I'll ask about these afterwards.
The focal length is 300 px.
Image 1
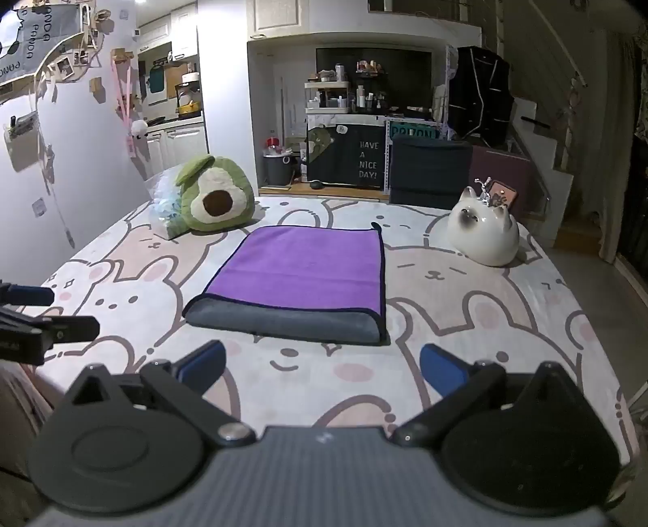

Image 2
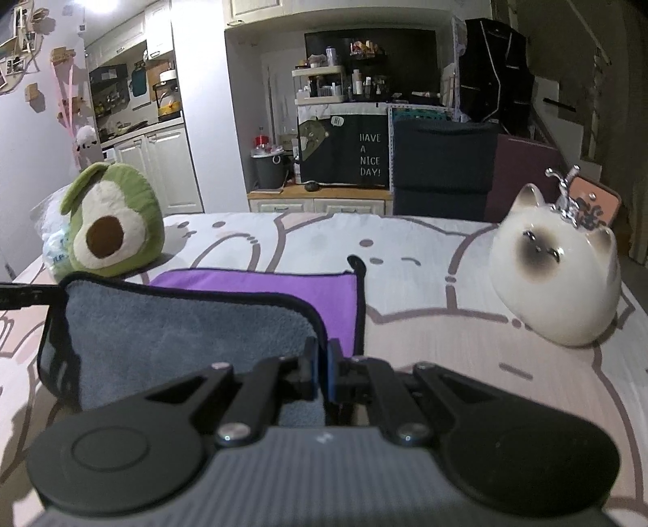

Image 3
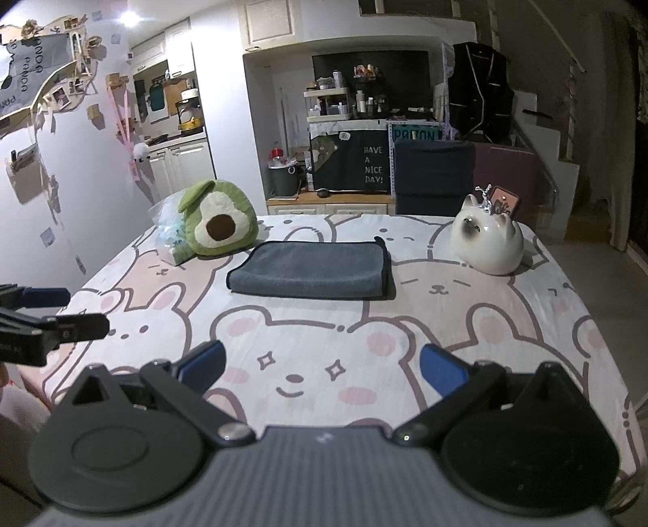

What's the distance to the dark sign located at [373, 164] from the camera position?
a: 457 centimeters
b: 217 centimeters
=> b: 217 centimeters
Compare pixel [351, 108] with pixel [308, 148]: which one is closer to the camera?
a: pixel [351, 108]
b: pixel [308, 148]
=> a: pixel [351, 108]
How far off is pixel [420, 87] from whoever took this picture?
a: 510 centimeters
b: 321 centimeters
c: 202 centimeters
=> c: 202 centimeters
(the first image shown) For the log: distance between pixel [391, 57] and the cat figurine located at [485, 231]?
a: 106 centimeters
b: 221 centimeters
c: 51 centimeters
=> b: 221 centimeters
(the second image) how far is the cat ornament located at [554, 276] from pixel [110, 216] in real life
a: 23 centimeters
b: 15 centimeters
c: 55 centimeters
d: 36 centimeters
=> c: 55 centimeters
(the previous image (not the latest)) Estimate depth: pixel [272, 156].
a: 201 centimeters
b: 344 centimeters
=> a: 201 centimeters
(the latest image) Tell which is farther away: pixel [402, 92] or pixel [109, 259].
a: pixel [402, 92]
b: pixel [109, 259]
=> a: pixel [402, 92]
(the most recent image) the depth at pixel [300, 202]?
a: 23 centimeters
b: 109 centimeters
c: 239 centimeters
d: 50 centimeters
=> c: 239 centimeters
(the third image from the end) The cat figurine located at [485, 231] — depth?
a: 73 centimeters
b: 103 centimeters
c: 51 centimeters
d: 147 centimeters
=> c: 51 centimeters
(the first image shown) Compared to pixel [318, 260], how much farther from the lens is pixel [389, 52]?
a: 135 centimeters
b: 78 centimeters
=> a: 135 centimeters
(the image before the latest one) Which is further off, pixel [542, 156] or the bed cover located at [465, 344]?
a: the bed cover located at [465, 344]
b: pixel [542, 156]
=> b: pixel [542, 156]
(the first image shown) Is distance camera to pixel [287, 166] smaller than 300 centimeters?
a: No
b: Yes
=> b: Yes
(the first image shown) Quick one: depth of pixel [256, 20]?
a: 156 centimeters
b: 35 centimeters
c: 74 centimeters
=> a: 156 centimeters
